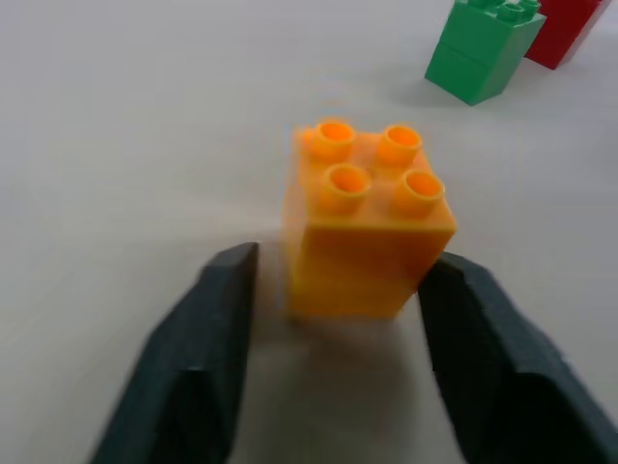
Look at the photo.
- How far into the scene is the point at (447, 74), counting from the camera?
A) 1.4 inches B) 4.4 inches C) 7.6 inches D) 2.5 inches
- C
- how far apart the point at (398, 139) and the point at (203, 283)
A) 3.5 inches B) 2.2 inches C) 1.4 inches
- B
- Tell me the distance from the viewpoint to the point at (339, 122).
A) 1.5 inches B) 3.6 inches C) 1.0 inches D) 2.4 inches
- B
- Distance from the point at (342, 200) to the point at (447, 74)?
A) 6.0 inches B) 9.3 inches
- A
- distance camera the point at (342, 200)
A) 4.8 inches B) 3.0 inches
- B
